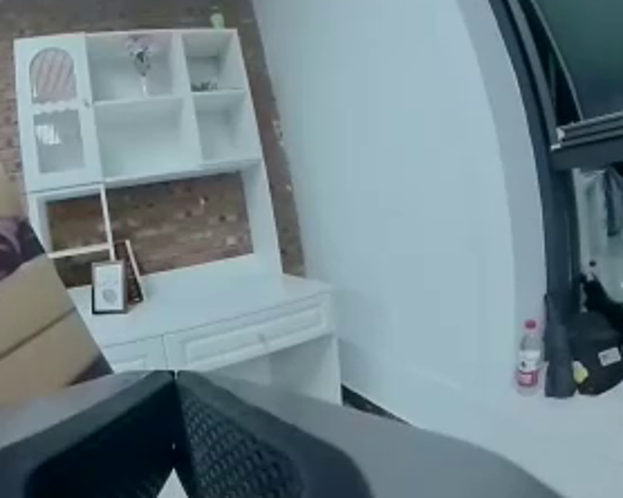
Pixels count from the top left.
The spot at column 144, row 122 appears at a camera distance of 1.39 metres.
Between the spot at column 119, row 66 and the spot at column 236, row 12, the greater distance from the camera belongs to the spot at column 236, row 12.
The distance separating the spot at column 236, row 12 and the spot at column 119, row 19 is roughly 0.70 metres.
The estimated distance from the spot at column 310, row 43 to the spot at column 144, row 122 is 0.89 metres.
The Euclidean distance from the spot at column 408, row 209 to the spot at column 119, row 66 measures 1.41 metres.
Looking at the spot at column 119, row 19 and the spot at column 193, row 386, what sits nearer the lens is the spot at column 193, row 386.
